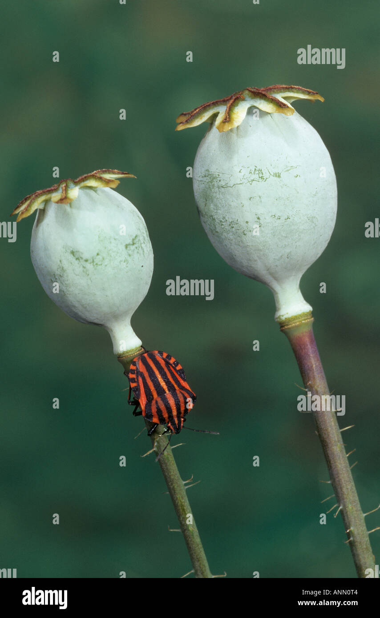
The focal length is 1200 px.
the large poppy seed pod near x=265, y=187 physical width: 17 mm.
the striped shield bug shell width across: 8 mm.
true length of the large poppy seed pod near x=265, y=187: 29 mm.
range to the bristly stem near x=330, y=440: 153 mm.
